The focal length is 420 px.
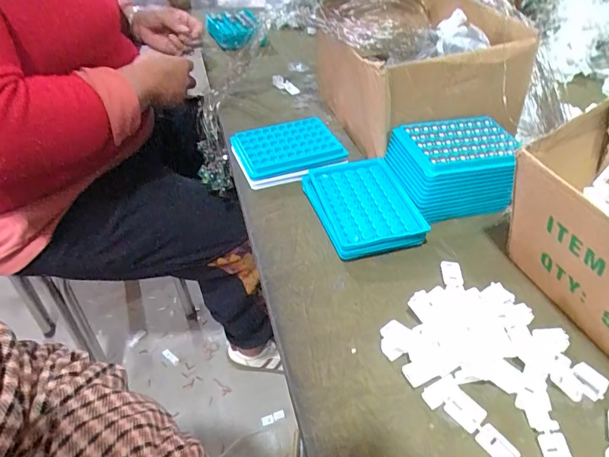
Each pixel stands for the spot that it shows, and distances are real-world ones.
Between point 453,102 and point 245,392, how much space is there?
86.6cm

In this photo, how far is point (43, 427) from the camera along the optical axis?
254 mm

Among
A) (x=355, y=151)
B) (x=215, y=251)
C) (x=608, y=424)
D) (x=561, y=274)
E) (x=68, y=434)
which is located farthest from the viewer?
(x=215, y=251)

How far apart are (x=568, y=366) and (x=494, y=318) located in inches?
2.53

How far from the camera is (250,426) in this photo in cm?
100.9

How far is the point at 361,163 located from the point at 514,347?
0.26 metres

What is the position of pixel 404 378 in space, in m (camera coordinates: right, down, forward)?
(0.079, 0.119, 0.335)

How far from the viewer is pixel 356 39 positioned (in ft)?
1.62

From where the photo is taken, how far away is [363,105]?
0.52m

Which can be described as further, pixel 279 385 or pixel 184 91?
pixel 279 385

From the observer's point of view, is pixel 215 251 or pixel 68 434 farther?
pixel 215 251

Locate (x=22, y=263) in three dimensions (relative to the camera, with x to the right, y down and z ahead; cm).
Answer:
(-45.5, 5.6, 68.2)

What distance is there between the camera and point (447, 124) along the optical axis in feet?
1.62

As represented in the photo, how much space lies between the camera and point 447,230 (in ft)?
1.56

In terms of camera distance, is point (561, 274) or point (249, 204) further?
point (249, 204)

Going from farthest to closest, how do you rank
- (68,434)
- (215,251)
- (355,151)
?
(215,251) → (355,151) → (68,434)

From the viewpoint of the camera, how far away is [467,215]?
19.23 inches

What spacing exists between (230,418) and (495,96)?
0.91 meters

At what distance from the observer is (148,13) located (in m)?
0.79

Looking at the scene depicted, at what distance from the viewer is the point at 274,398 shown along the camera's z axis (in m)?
1.04

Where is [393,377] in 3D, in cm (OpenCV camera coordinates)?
(7.2, 12.0, 34.1)

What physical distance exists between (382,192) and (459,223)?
0.10 metres

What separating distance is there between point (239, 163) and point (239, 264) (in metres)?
0.28
